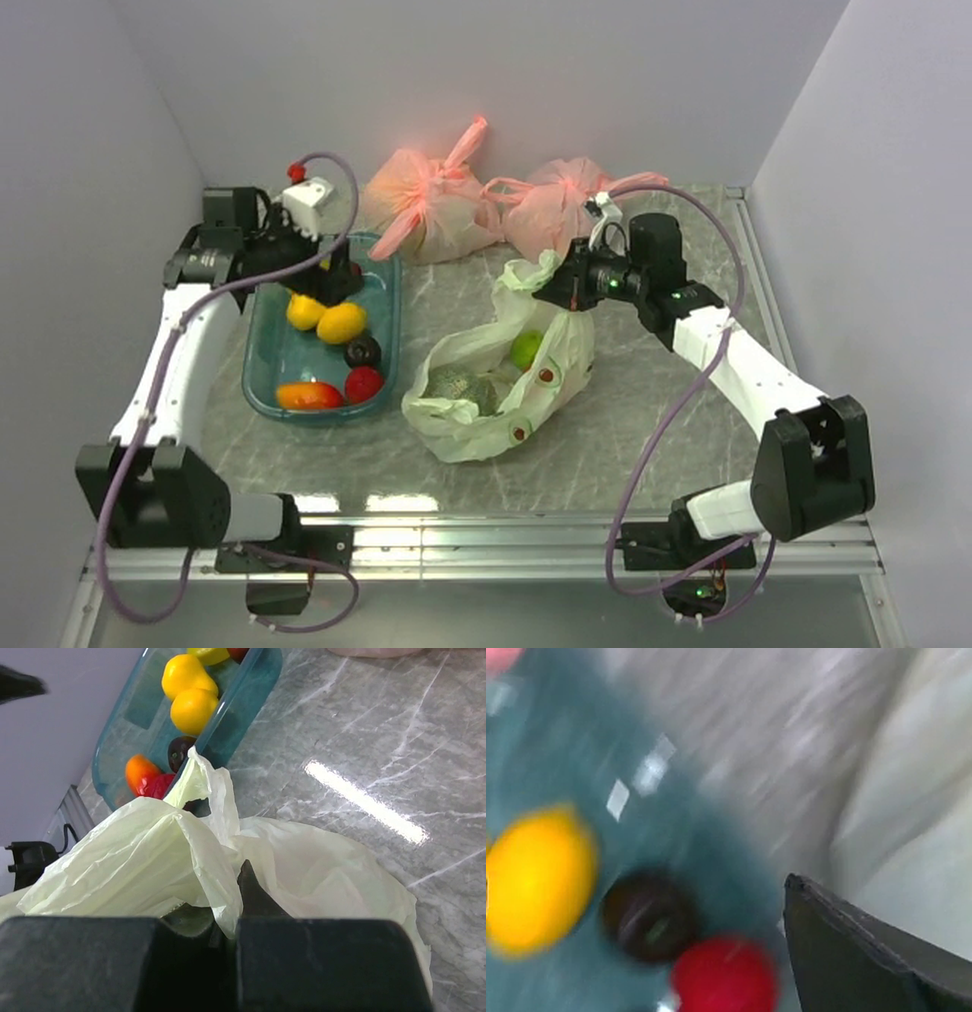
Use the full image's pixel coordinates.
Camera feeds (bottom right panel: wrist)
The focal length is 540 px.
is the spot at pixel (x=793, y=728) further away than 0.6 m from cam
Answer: no
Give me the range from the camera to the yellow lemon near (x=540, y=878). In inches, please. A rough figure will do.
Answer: The yellow lemon near (x=540, y=878) sits about 12 in away.
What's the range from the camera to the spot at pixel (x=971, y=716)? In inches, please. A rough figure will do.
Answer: Approximately 12 in.
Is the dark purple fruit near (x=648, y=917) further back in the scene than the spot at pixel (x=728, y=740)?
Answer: no
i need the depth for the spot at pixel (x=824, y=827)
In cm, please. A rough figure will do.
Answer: That's 40 cm.
